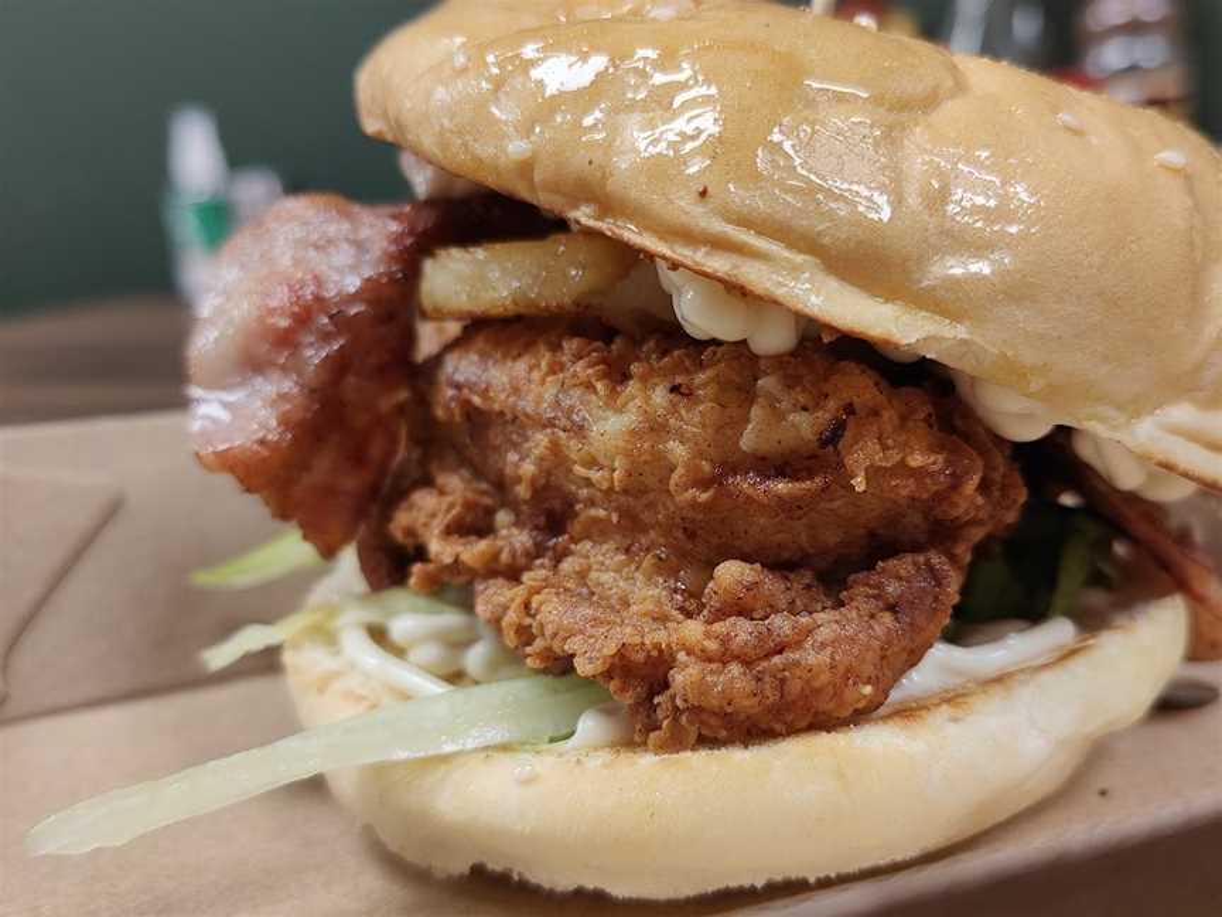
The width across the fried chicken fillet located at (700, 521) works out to 72 mm.
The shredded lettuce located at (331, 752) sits 228 mm from the camera.
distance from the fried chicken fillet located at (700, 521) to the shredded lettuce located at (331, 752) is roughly 57 mm
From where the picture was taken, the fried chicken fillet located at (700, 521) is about 228 mm away.
